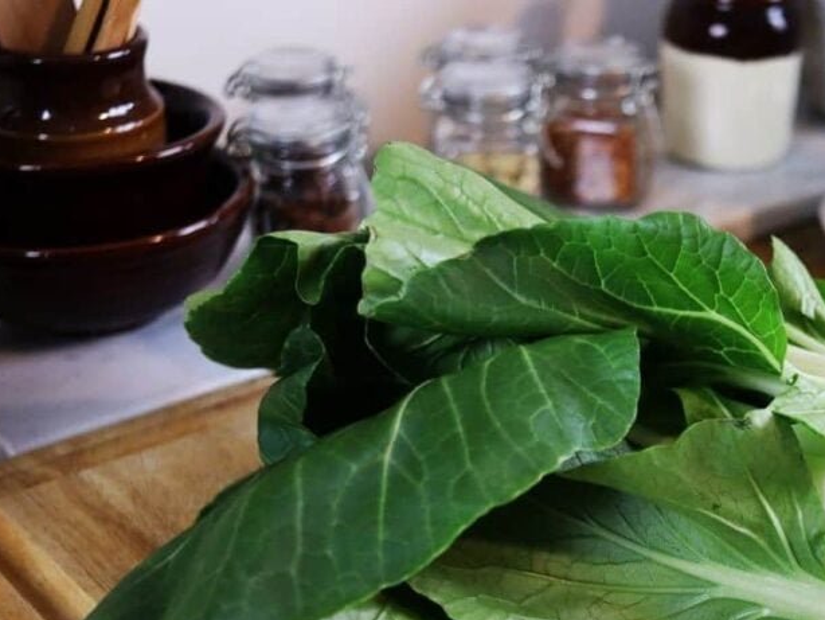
sensor-to-bok choy distance - 72.8 centimetres
distance the bok choy at pixel (632, 500) to the spice jar at pixel (599, 125) - 38.1 centimetres
camera proximity the spice jar at pixel (599, 125) vs the green leaf at pixel (371, 502) - the green leaf
3D dist the green leaf at pixel (371, 502) to point (495, 583) - 6.8 centimetres
depth at point (207, 451) - 85.6 centimetres
point (495, 583) depth from viewpoint - 71.5 centimetres
d(point (82, 159), point (207, 451)) - 12.7 centimetres
